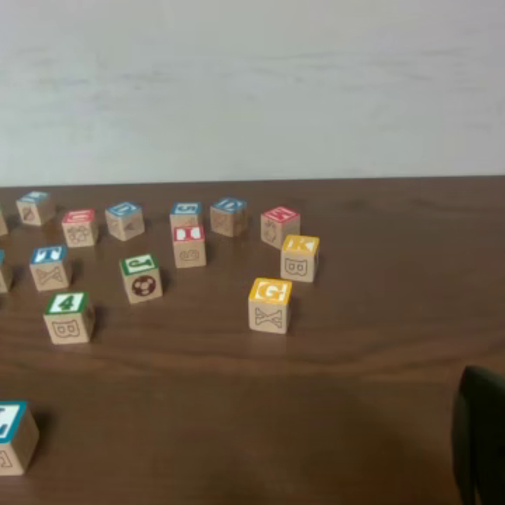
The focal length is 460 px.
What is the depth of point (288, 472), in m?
0.256
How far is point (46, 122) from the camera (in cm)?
60.4
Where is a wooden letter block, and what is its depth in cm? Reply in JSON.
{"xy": [270, 293], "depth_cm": 34.7}
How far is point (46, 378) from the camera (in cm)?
33.1
